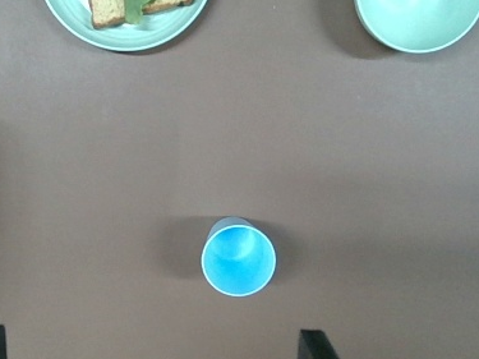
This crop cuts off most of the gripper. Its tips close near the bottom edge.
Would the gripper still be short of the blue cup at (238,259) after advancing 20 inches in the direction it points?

no

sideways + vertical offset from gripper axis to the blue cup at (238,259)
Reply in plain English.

Move 3.0 inches right and 3.4 inches down.

